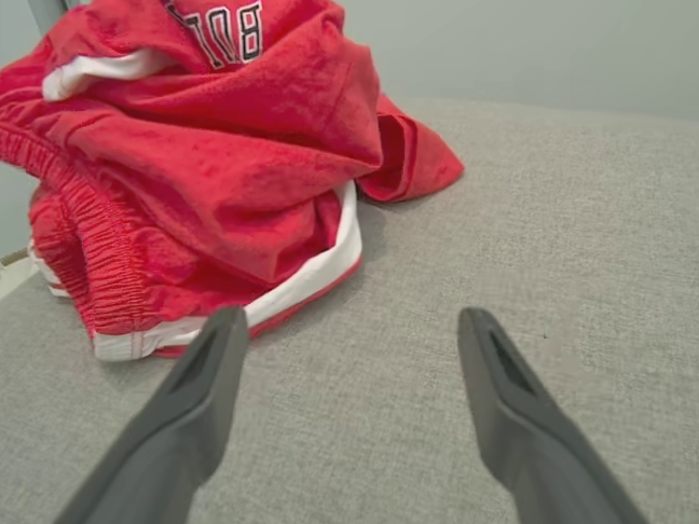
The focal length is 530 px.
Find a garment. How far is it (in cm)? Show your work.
Location: (194, 116)
Endpoints: (42, 266), (343, 36)
Apparent span = √((343 − 42)² + (266 − 36)²) = 379 px
Physical span ≈ 16.6 cm
Depth = focal length × physical span / apparent span = 530 × 16.6 / 379 = 23.2 cm
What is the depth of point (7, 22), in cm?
69.7
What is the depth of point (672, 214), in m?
0.276
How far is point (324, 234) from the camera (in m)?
0.249
